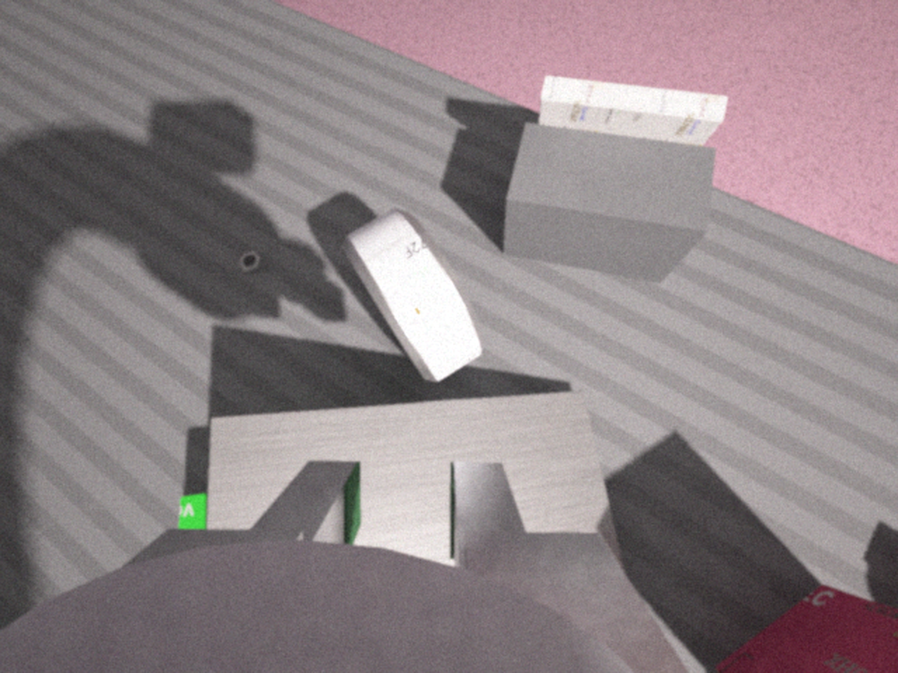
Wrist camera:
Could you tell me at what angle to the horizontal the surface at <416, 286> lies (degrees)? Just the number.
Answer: 20
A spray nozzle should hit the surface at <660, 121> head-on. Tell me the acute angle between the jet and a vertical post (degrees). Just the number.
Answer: 79
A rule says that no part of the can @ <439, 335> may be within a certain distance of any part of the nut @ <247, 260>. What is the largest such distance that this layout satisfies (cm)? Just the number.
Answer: 8.1
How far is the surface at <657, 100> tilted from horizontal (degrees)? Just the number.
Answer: 12
